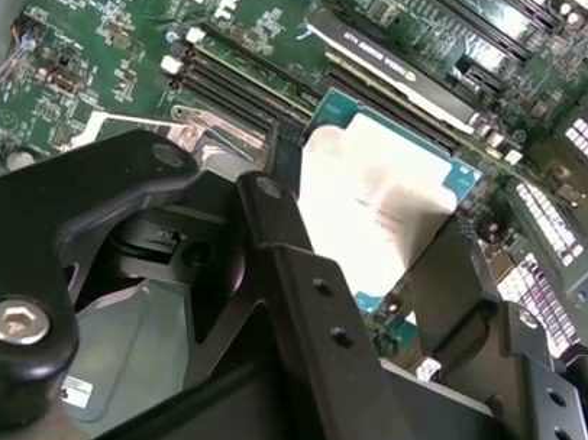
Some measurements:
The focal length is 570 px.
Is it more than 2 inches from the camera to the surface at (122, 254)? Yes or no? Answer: Yes
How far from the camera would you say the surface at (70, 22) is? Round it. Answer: Approximately 12 inches
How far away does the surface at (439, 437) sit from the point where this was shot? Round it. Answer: Approximately 3 inches
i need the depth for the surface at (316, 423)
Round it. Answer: Approximately 3 inches
